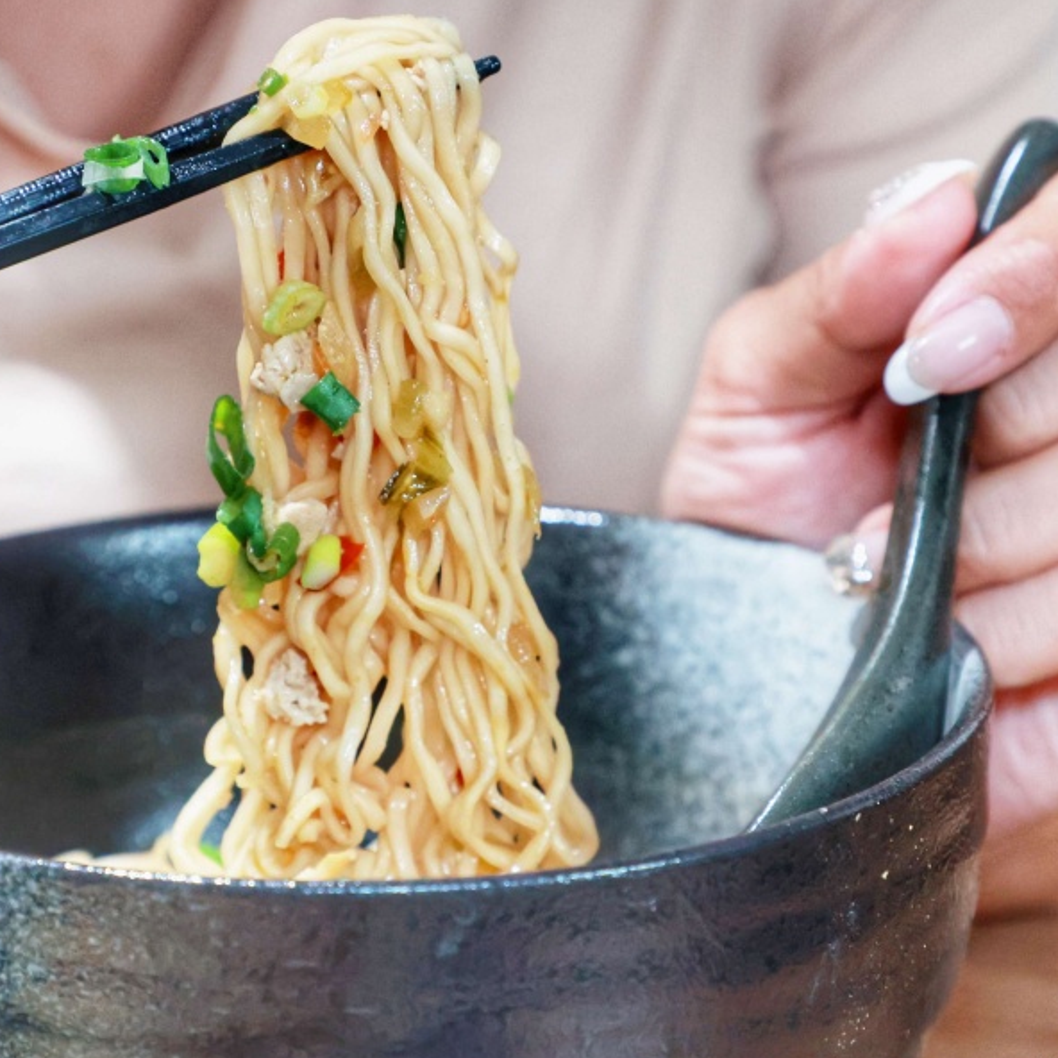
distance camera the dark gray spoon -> Close to 367 millimeters.
